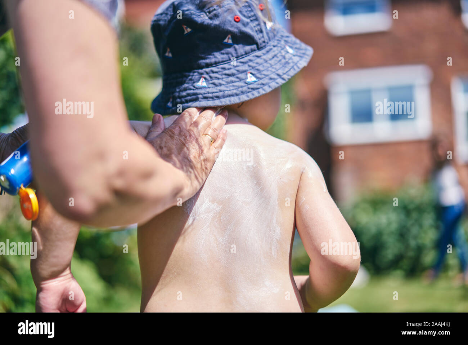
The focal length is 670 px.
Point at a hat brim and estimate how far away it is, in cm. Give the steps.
Pixel: (235, 77)
Edge pixels: (151, 107), (313, 51)
Span in the image = √((313 - 151)² + (107 - 51)²) = 171 px
Actual span ≈ 26.0 cm
Depth = focal length × actual span / span in the image = 670 × 26.0 / 171 = 101.9 cm
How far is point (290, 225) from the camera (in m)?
0.989
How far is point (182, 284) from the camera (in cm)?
94.7
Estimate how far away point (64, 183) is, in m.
0.657
